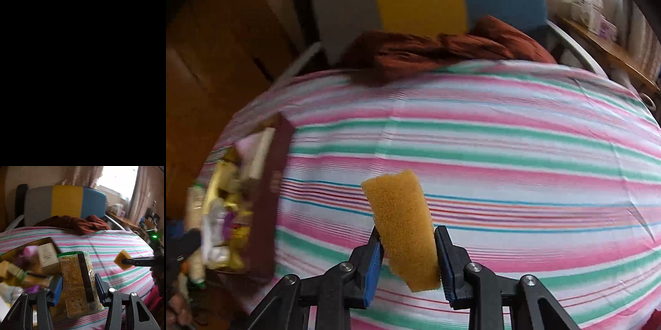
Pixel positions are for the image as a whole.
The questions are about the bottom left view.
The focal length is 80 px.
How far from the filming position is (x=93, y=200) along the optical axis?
0.91 meters

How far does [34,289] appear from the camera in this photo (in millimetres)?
146

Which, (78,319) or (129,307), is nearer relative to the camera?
(129,307)

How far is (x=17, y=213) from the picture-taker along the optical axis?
0.71 m

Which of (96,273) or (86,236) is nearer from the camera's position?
(96,273)

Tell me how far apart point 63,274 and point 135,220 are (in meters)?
1.84

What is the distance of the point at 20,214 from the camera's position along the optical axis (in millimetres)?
738

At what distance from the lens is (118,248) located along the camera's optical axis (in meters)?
0.43

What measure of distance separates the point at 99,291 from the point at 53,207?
0.98 m

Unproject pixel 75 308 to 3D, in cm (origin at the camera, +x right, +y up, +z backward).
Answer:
(-0.8, -7.8, -7.8)

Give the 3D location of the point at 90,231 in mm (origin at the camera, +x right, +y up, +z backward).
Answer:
(55, 102, -465)

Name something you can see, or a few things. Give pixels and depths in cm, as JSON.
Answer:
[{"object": "tray", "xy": [49, 240], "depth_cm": 29.4}, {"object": "cracker packet", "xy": [78, 279], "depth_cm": 10.3}, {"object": "bed", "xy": [111, 244], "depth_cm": 44.5}, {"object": "beige box", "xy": [48, 256], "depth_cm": 22.1}]

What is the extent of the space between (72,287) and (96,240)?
36.7 centimetres

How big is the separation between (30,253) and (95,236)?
380mm

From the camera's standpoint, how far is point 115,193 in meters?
1.16

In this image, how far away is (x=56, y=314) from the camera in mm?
140

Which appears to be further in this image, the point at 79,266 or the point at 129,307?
the point at 79,266

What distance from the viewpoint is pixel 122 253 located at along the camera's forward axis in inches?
9.85
